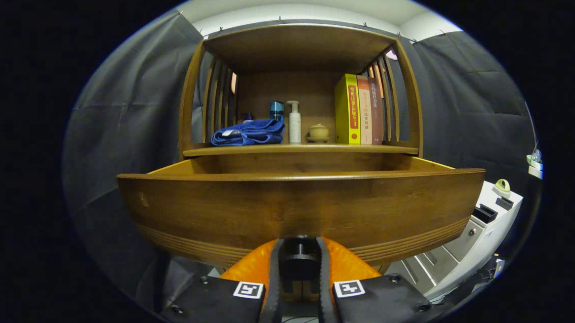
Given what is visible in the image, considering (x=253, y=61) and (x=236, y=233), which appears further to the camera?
(x=253, y=61)

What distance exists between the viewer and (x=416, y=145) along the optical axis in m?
0.304

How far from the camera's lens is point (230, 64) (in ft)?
1.730

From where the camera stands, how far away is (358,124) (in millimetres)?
488

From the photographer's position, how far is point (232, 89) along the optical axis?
2.035 feet

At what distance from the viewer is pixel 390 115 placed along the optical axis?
457 mm

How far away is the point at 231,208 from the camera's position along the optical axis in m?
0.151

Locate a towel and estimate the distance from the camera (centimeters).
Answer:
(248,131), 43.1 centimeters

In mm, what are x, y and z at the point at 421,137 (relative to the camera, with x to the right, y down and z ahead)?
(309, -75, 289)

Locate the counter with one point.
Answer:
[301,154]

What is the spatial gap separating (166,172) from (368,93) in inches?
24.50

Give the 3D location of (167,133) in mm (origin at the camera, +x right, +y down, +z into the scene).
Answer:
(-717, -211, 787)

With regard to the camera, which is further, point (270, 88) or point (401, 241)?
point (270, 88)

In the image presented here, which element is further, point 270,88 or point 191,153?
point 270,88

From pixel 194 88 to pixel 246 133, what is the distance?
8.95 inches

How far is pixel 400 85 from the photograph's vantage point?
92.3 centimetres

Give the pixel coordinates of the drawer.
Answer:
[296, 209]

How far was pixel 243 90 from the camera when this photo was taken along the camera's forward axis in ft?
2.194

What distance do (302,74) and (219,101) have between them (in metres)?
0.378

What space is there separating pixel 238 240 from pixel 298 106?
24.67 inches
